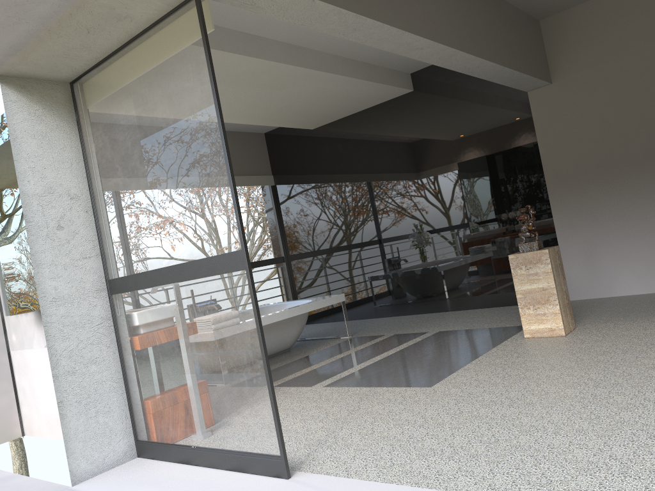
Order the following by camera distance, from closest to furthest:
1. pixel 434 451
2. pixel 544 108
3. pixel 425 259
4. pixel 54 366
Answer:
pixel 434 451 → pixel 54 366 → pixel 544 108 → pixel 425 259

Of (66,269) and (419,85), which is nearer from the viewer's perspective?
(66,269)

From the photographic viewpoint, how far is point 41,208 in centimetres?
321

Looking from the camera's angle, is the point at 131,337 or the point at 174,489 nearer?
the point at 131,337

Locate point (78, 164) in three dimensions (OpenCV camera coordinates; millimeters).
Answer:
(-1505, -455, 3427)

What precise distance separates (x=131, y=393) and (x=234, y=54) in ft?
10.4

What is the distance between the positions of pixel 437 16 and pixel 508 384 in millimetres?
2590

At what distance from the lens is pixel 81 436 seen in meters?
3.18

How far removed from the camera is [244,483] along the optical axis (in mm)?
2674

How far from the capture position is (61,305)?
321 cm

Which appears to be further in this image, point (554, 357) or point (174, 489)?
point (554, 357)

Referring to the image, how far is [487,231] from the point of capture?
6637mm

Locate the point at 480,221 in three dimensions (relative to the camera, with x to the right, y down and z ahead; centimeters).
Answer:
(180, -22, 667)

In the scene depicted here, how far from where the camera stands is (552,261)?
14.8 ft

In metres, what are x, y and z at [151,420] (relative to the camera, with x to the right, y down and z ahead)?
(-0.74, 0.77, 2.40)

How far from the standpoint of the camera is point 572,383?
3.23 metres

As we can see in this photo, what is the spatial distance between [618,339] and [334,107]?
14.4 feet

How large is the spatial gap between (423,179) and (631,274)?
2.56 m

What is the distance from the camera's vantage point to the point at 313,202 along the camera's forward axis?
8246mm

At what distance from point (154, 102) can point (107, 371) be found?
85.5 inches

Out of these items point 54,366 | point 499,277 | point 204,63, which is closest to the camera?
point 54,366

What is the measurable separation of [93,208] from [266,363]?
1.59 metres

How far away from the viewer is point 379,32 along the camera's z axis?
11.9 feet
